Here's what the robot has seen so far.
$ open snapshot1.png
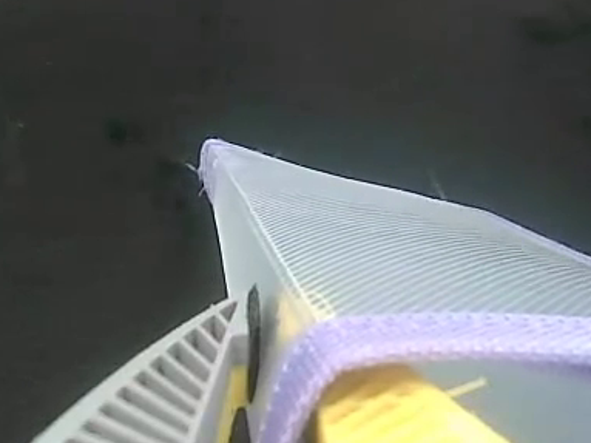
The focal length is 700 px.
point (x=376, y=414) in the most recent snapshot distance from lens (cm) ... 9.5
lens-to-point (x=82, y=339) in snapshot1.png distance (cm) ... 28.0
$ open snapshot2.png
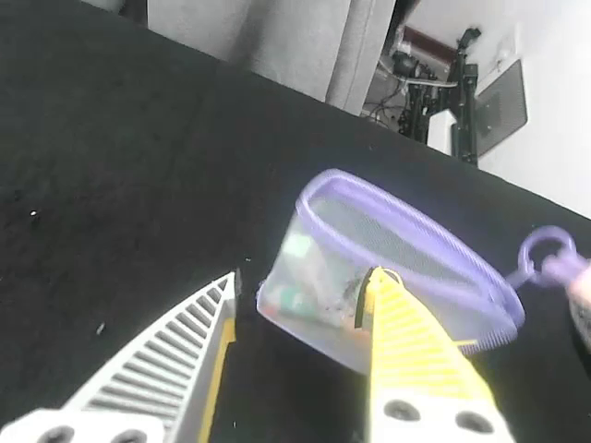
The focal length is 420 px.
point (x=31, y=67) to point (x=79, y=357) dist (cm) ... 29.1
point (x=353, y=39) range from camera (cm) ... 63.8
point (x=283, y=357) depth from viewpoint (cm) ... 37.2
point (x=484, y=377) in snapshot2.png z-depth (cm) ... 42.1
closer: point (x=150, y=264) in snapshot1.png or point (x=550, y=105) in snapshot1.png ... point (x=150, y=264) in snapshot1.png
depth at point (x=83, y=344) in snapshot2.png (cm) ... 33.1
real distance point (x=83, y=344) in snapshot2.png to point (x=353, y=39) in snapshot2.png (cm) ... 54.7
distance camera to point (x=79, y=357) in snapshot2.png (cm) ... 32.6
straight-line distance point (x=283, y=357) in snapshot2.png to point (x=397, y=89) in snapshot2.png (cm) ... 143.4
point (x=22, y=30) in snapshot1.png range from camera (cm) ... 32.6
